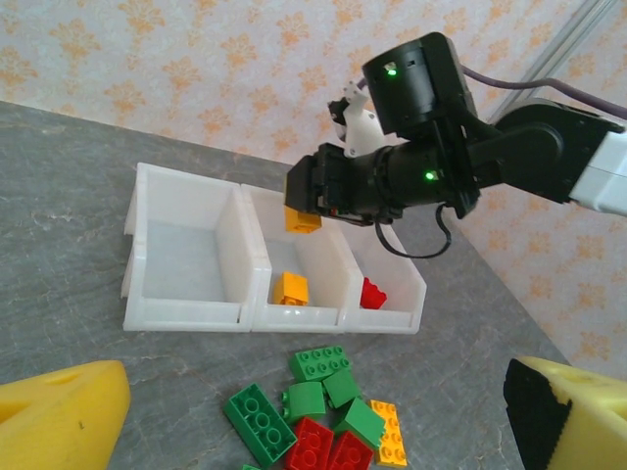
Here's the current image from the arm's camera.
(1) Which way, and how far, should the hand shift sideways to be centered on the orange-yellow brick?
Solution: Left by 13 mm.
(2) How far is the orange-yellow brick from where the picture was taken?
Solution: Around 417 mm.
